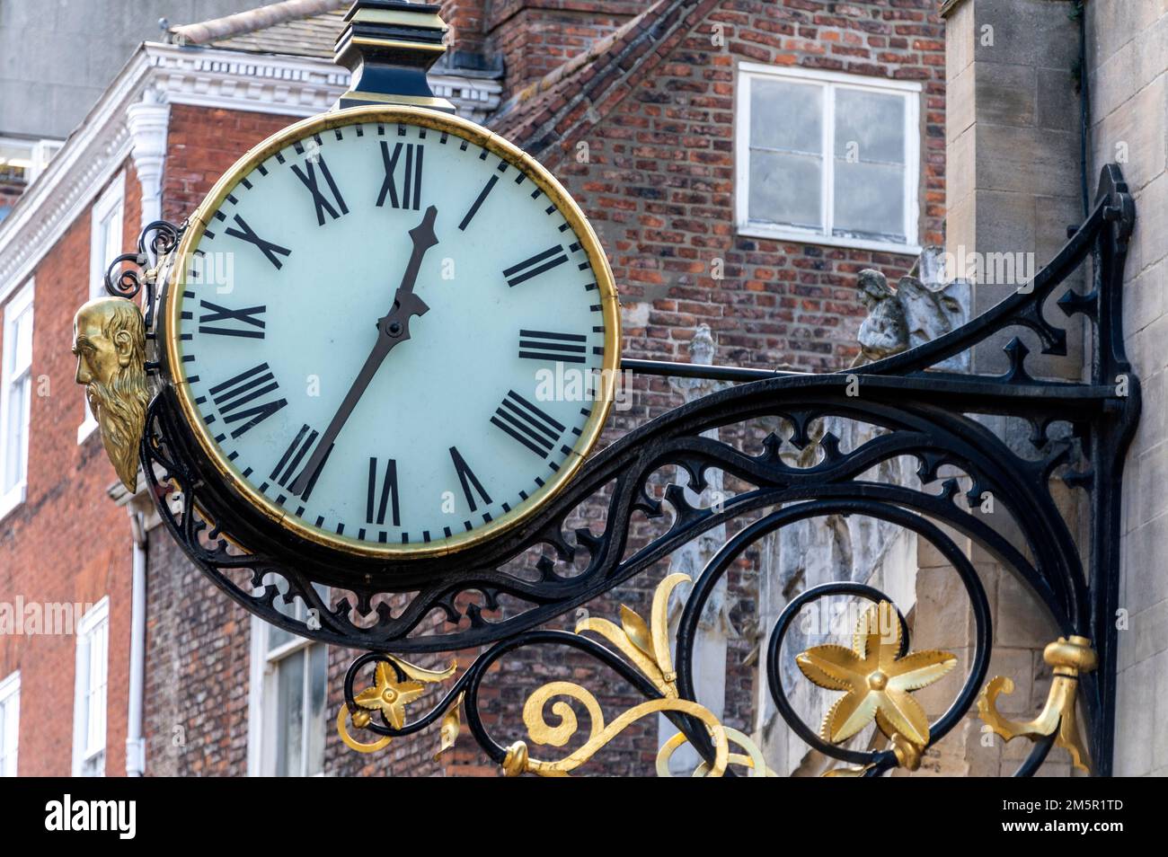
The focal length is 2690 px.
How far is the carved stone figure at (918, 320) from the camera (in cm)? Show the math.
Opposite edges: (854, 359), (968, 359)
Actual size ≈ 33.3 cm
Size in pixels = 968 - 854 = 114 px
Distance from the camera = focal length × actual size / size in pixels = 2690 × 33.3 / 114 = 785.8 cm
